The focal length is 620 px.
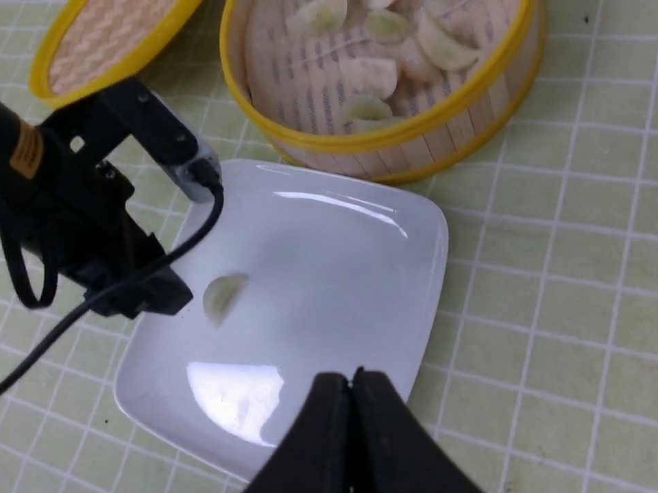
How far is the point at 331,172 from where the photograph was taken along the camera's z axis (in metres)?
0.503

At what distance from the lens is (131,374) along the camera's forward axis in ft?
1.656

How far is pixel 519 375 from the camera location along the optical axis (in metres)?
0.417

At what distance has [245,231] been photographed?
532 millimetres

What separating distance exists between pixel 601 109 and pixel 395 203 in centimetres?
16.5

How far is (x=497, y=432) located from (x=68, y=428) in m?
0.357

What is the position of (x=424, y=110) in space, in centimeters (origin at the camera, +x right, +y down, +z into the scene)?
(7.3, -10.4, 47.6)

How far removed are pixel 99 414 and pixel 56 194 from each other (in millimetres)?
268

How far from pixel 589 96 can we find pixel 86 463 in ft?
1.617

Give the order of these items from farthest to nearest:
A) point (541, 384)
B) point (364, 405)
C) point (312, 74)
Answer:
point (312, 74) > point (541, 384) > point (364, 405)

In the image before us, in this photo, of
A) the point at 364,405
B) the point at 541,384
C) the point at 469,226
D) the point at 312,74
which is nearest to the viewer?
the point at 364,405

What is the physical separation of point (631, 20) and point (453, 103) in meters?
0.175

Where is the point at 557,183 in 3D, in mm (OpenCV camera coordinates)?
(166, -46, 454)

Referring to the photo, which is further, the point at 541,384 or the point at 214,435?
the point at 214,435

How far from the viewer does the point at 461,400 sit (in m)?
0.424

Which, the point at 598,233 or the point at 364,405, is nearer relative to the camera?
the point at 364,405

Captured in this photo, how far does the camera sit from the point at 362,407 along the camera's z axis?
98 mm

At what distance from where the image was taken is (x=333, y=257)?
19.38 inches

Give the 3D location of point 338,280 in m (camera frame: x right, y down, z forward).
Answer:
(0.008, 0.027, 0.484)

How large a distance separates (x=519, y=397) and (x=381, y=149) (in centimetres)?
19.6

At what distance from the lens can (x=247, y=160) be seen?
532mm

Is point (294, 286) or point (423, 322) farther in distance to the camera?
point (294, 286)

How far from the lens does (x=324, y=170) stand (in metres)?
0.502
